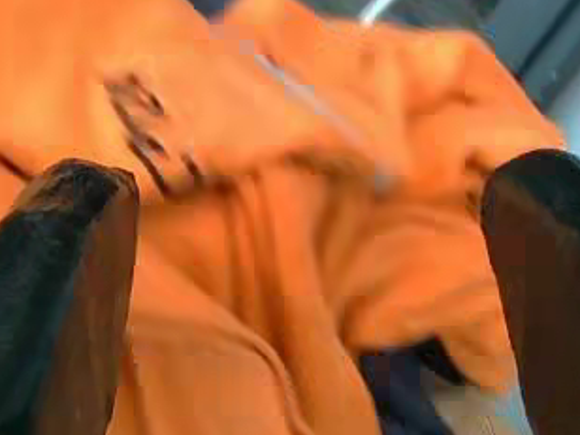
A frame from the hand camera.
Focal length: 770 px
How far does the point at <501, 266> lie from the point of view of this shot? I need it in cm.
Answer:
10.4
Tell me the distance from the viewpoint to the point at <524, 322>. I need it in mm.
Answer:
99
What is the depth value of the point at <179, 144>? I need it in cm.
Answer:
18.3
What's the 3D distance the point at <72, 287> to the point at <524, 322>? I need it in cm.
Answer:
5.8
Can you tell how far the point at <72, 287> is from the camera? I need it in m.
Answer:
0.070
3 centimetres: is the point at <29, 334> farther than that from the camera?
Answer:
Yes.
